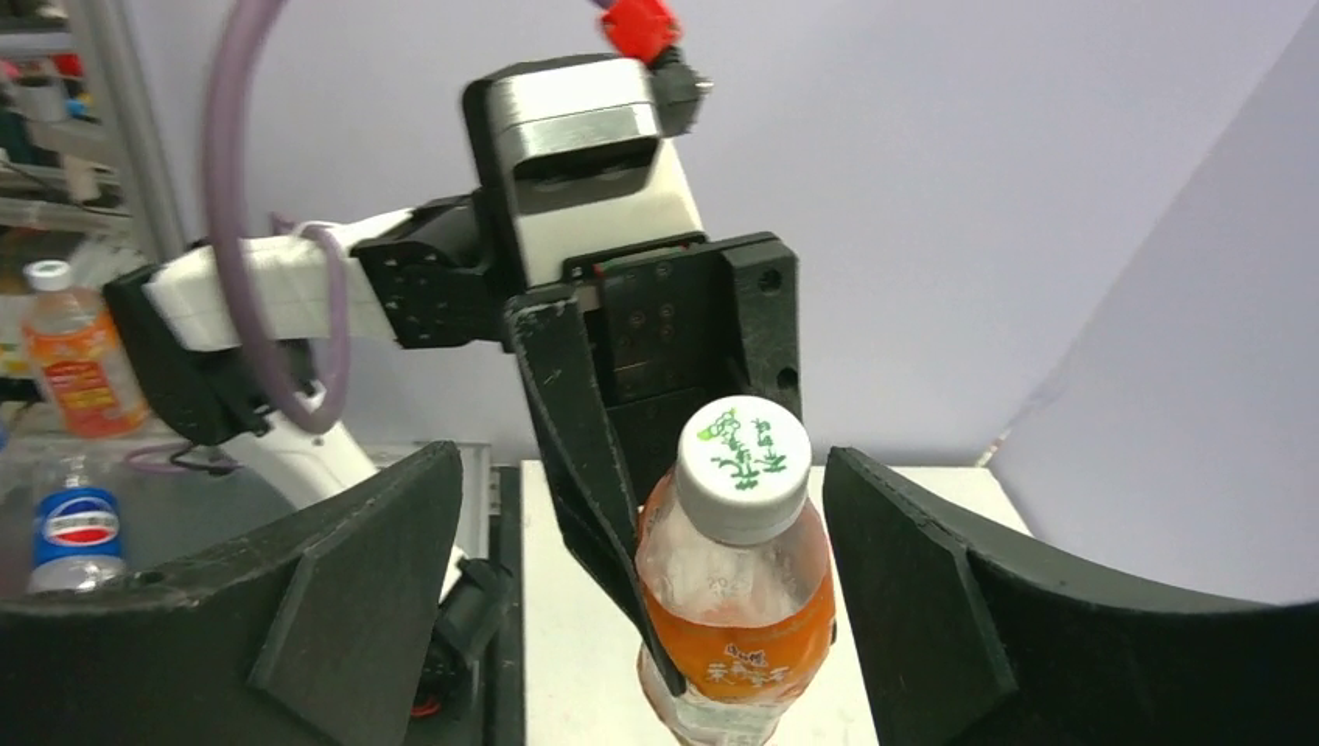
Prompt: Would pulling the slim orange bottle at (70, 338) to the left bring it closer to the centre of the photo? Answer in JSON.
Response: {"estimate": "no"}

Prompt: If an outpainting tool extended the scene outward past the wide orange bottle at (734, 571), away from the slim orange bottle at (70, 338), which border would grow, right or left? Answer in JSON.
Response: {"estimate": "right"}

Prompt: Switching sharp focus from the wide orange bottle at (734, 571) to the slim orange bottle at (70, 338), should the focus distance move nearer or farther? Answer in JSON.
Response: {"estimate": "farther"}

